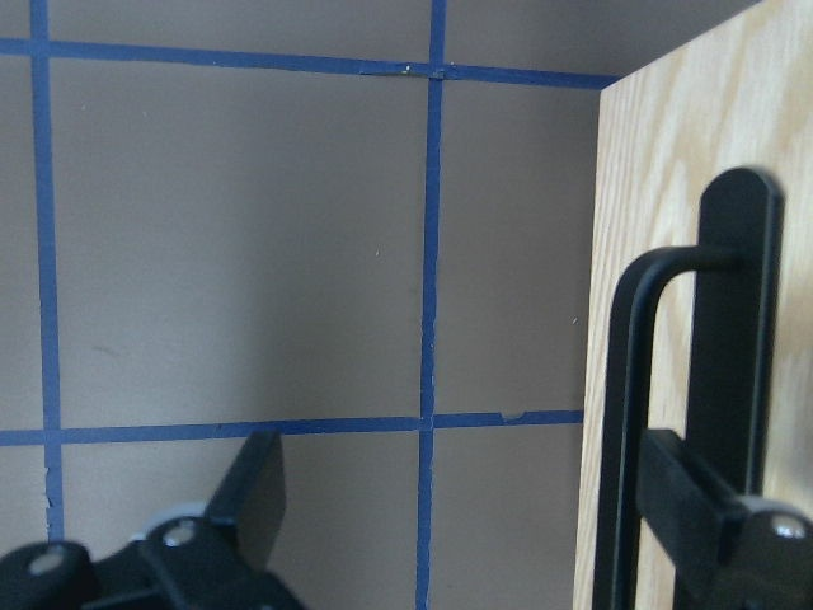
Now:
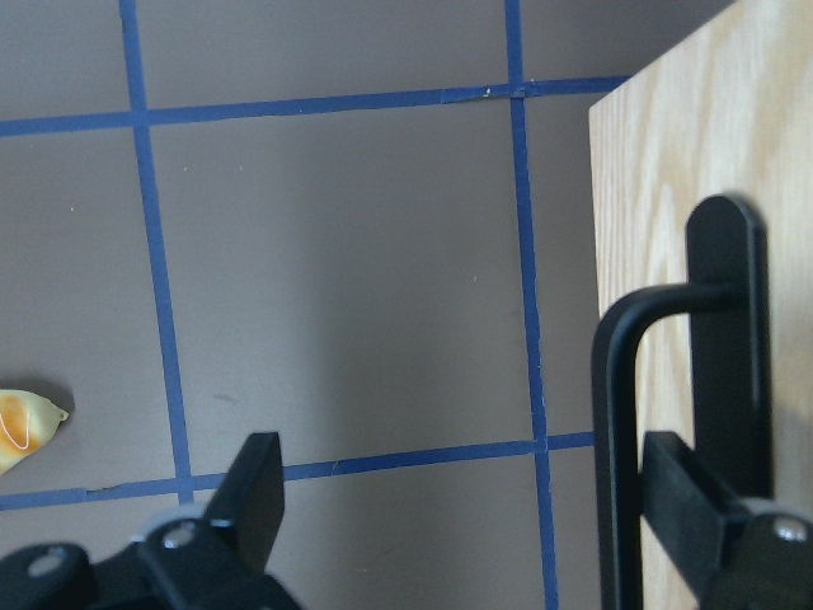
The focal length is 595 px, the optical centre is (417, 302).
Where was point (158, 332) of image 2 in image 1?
[38, 274]
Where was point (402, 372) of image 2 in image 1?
[295, 340]
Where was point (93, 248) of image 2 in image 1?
out of view
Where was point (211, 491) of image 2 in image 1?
[82, 446]
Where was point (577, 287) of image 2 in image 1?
[476, 272]
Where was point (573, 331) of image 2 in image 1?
[469, 314]
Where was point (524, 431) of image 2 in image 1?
[411, 408]
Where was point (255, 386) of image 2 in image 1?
[140, 341]
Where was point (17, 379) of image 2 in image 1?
out of view
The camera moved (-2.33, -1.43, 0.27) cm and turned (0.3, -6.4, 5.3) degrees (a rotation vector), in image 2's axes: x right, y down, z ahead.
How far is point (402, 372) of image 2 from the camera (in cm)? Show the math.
Match in image 1: (295, 340)
Lens distortion: small
Corrected for the turn = (295, 340) rotated by (-0.3, 6.4, -5.3) degrees = (367, 350)
Shift in x = 367 - 402 = -35 px
Pixels from centre = 367 - 417 = -50 px
Depth = (focal length * move right - pixels from centre * move ahead) / shift = (595 * (-2.33) - (-50) * 0.27) / (-35) = (-1386.35 - (-13.5)) / (-35) = -1372.85 / (-35) = 39.2 cm
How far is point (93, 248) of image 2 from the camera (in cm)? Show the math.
Match in image 1: out of view, so can't triangulate
Depth by eye: about 37.6 cm
